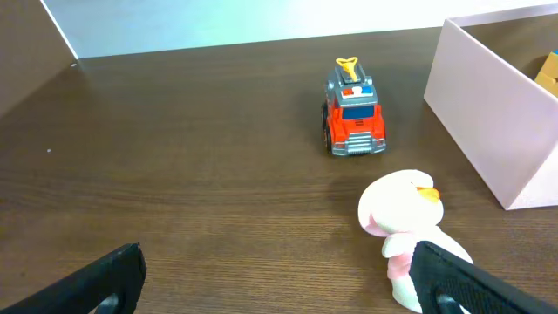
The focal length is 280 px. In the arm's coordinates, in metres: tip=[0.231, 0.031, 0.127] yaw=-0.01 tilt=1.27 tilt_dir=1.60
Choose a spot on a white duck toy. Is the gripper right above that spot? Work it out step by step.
White duck toy: at (399, 204)
Where the gripper would land: below the image
Offset right in the image ≈ 0.080 m
Offset up in the image ≈ 0.086 m
Image right, in the arm's axes = (cos(yaw), sin(yaw)) = (cos(-0.01), sin(-0.01)) = (1.000, -0.010)
Image up, in the arm's axes = (-sin(yaw), cos(yaw)) = (0.010, 1.000)
Move = offset right × image right + offset up × image up = 0.080 × (1.000, -0.010) + 0.086 × (0.010, 1.000) = (0.081, 0.085) m
Goal = tip + move = (0.231, 0.031) + (0.081, 0.085) = (0.312, 0.116) m
Distance to move = √(0.081² + 0.085²) = 0.117 m
Lined up (within 0.02 m)? 0.117 ≥ 0.02, so no
